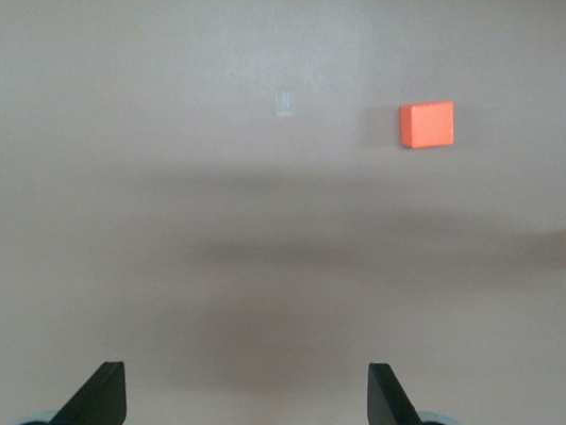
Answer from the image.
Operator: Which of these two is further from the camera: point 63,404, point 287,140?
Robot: point 63,404
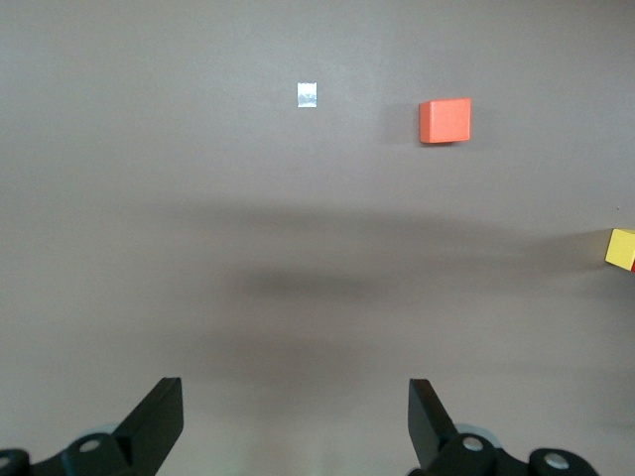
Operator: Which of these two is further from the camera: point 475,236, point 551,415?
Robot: point 551,415
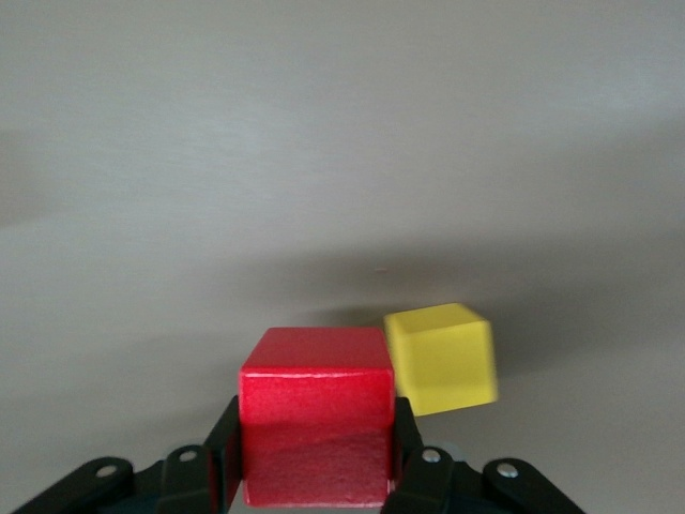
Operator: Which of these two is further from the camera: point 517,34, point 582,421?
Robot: point 582,421
